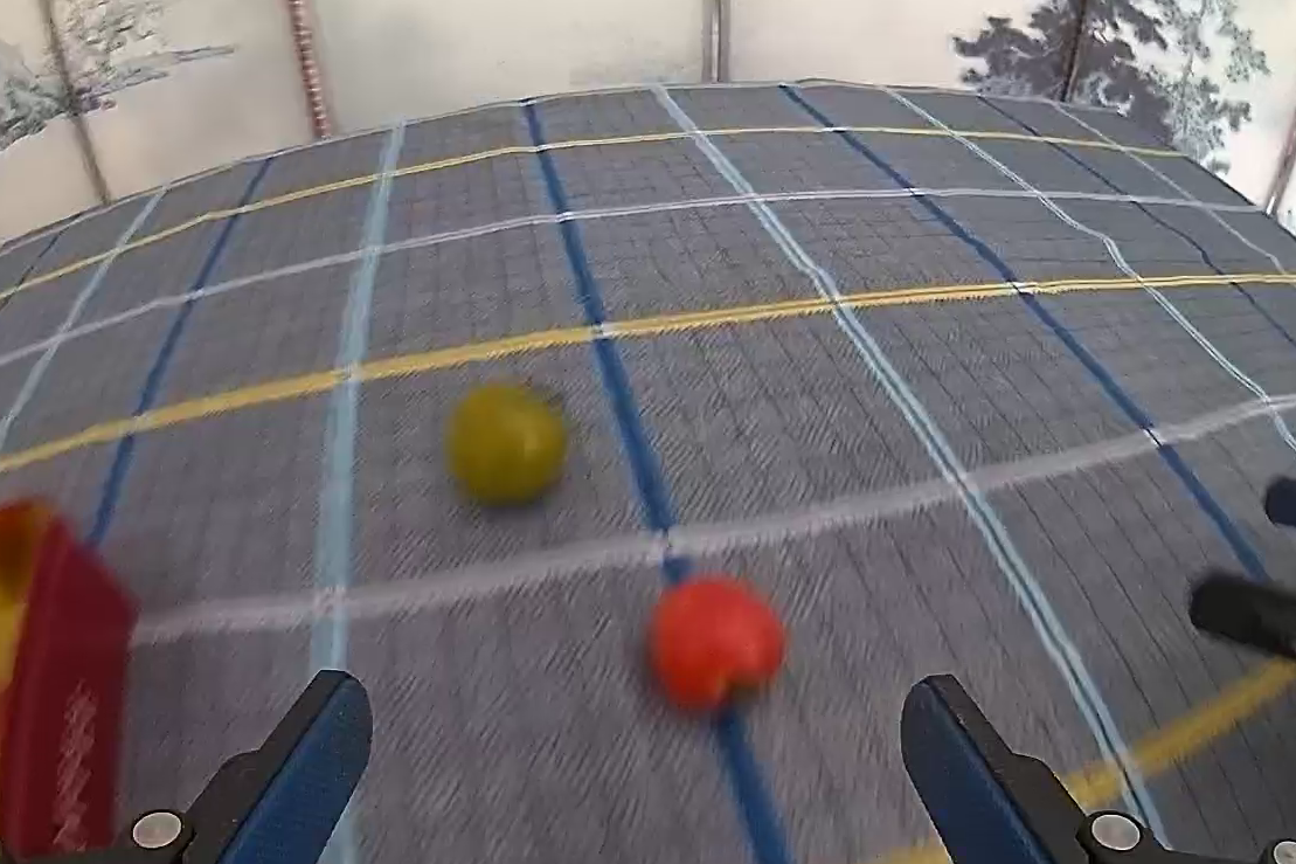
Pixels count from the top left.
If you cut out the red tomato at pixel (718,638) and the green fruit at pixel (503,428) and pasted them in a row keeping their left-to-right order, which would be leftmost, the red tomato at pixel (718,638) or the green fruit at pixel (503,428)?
The green fruit
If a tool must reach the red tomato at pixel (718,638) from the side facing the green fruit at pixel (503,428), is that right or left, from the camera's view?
Left
